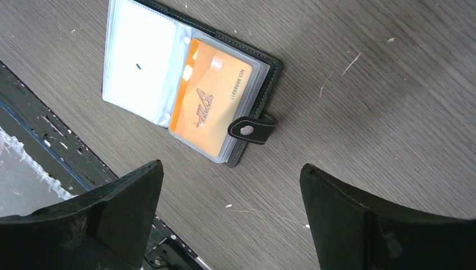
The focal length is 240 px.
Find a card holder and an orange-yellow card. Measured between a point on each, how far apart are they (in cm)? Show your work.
Card holder: at (238, 126), depth ≈ 16.6 cm
Orange-yellow card: at (217, 73), depth ≈ 18.5 cm
Difference in the image plane ≈ 4.4 cm
Depth difference = 18.5 - 16.6 = 1.9 cm
Distance = √(difference in the image plane² + depth difference²) = √(4.4² + 1.9²) = 4.8 cm
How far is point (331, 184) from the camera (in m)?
0.10
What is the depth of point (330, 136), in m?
0.18
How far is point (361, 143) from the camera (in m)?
0.18
